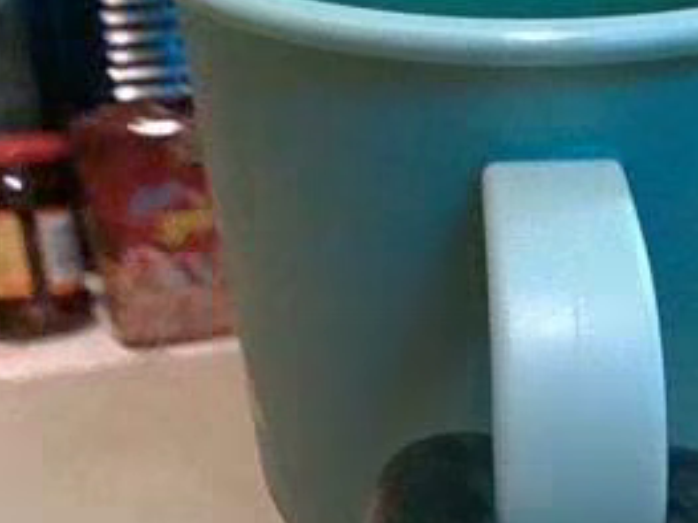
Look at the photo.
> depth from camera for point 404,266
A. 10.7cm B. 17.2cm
A.
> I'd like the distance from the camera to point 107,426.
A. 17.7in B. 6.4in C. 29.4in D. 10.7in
A.
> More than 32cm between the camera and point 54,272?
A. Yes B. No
A.
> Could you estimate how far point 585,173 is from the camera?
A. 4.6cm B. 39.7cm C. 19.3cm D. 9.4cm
D.
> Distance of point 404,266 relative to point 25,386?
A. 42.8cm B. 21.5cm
A.
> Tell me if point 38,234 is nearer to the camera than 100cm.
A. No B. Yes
B.
